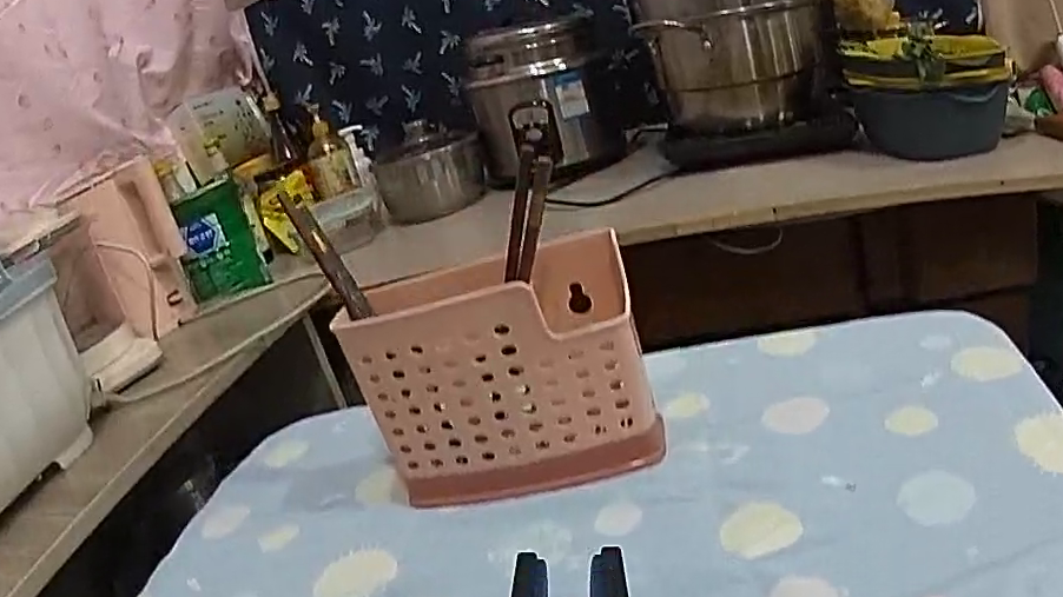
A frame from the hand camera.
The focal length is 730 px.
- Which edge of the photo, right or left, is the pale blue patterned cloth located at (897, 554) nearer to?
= right
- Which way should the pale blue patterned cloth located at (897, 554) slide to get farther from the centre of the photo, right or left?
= right
